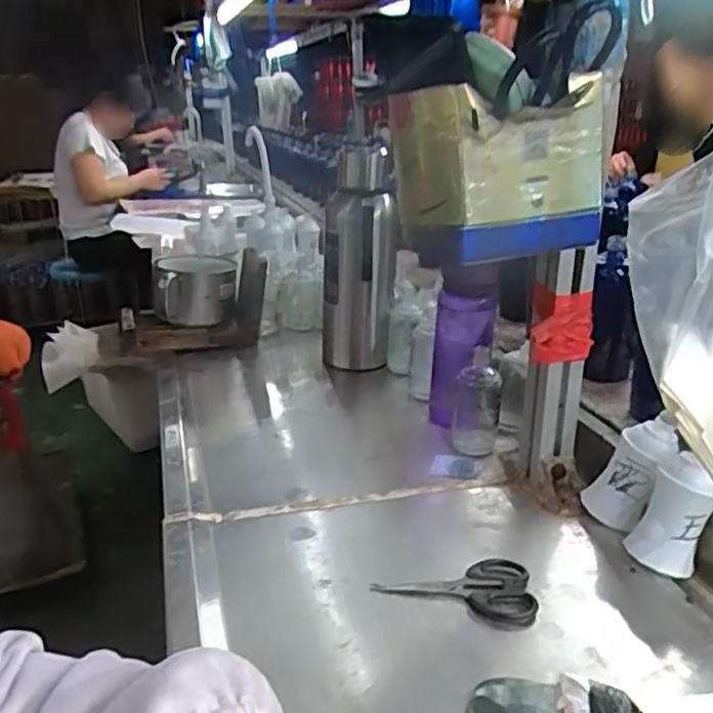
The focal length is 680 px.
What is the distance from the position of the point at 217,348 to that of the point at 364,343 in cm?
24.8

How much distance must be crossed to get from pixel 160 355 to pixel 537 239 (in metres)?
0.686

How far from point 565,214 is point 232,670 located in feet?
1.504

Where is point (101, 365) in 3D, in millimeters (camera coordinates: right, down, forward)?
(-707, 24, 1884)

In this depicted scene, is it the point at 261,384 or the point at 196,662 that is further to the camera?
the point at 261,384

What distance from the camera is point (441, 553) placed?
609 mm

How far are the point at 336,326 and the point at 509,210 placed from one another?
0.500 meters

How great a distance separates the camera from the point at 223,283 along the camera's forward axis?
108.2cm

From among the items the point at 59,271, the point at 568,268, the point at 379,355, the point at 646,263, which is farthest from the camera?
the point at 59,271

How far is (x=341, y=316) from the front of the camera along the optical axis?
101.3 cm

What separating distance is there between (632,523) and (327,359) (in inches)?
21.22

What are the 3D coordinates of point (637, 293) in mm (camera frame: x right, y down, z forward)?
(182, -41, 438)

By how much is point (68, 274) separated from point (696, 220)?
264.3 centimetres

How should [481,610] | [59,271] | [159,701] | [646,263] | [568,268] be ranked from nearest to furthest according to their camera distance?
[159,701] < [646,263] < [481,610] < [568,268] < [59,271]

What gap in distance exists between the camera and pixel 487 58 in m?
0.503

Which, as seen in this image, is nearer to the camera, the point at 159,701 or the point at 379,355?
the point at 159,701

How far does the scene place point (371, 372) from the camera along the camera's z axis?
1020mm

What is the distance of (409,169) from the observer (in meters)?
0.600

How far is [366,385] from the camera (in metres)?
1.018

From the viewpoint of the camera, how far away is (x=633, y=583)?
597 millimetres

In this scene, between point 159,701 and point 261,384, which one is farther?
point 261,384

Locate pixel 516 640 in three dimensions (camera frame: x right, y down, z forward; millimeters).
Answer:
(125, 221, 527)

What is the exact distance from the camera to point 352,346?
3.322ft
